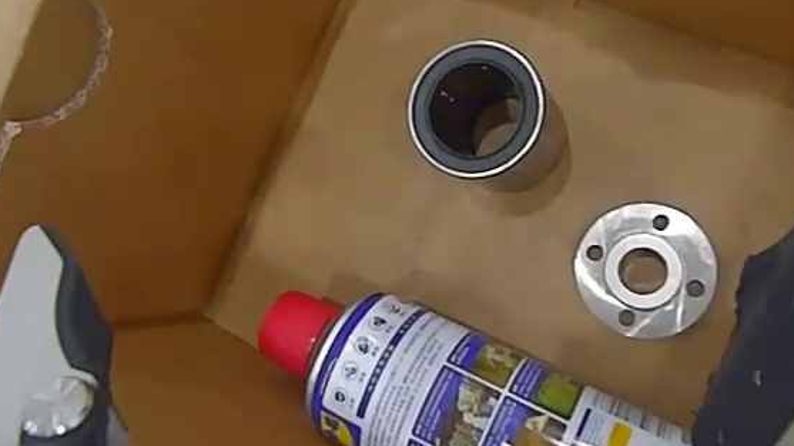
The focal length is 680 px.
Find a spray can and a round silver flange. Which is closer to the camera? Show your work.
Spray can: pixel (489, 436), depth ~ 23.9 cm
Round silver flange: pixel (647, 271), depth ~ 28.5 cm
Depths: 23.9 < 28.5
Answer: spray can
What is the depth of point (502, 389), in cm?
24.7
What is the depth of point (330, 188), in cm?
33.7
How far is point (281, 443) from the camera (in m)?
0.263
